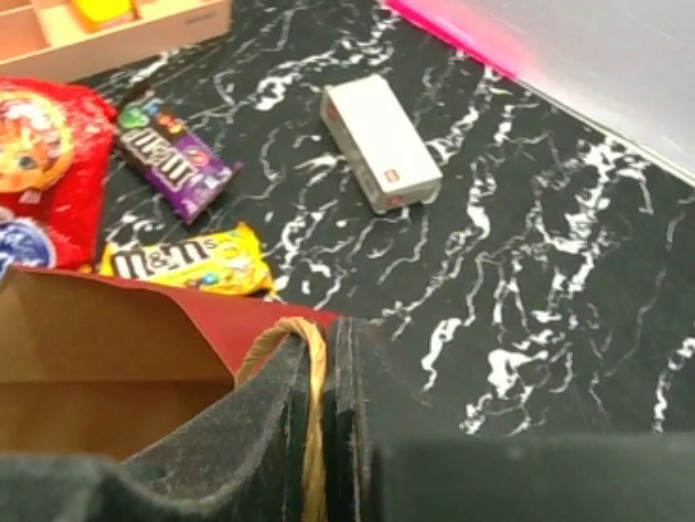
> Need depth of the spot at pixel <125, 130> from the camera.
Approximately 23.3 in
> How far away from the viewer does the spot at pixel <377, 155> sit?
Approximately 23.8 in
> Distance of the spot at pixel <518, 178> from the lens?
Approximately 26.2 in
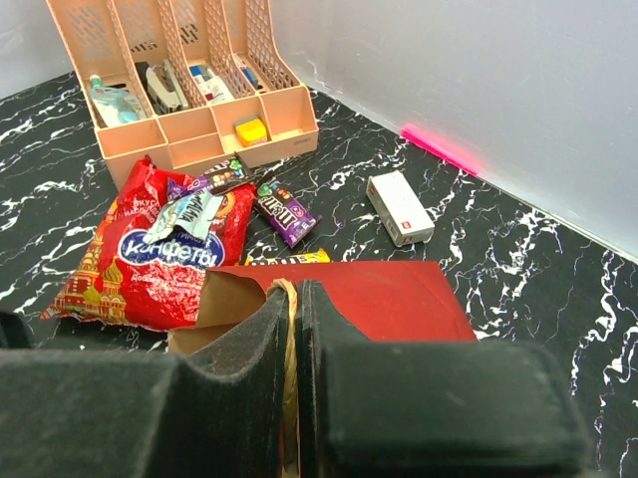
> Need depth of the spot at pixel <547, 73> from the camera.
Approximately 21.7 in
> How far away from the viewer does the spot at pixel <451, 14> sit?
Approximately 22.9 in
> Distance of the spot at pixel <279, 338> from the lens?
Approximately 4.2 in
